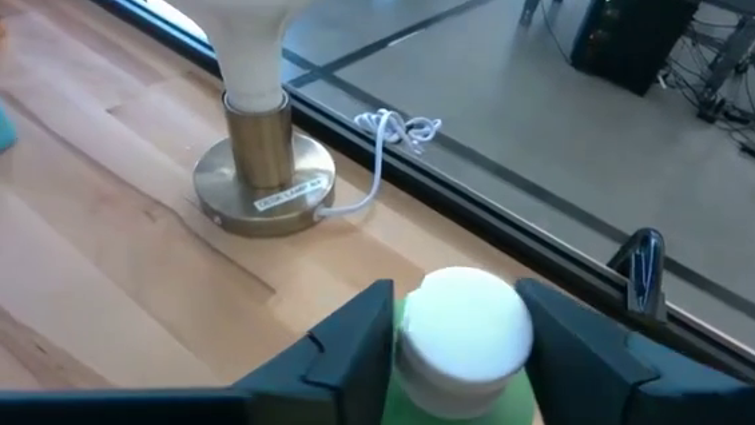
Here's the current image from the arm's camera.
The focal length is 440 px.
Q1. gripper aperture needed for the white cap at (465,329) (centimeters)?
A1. The true width of the white cap at (465,329) is 2.5 centimeters.

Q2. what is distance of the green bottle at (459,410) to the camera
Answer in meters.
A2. Seen from the camera, the green bottle at (459,410) lies at a depth of 0.091 meters.

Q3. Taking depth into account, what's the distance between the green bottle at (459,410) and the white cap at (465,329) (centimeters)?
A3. Between the green bottle at (459,410) and the white cap at (465,329), the distance is 1.9 centimeters.

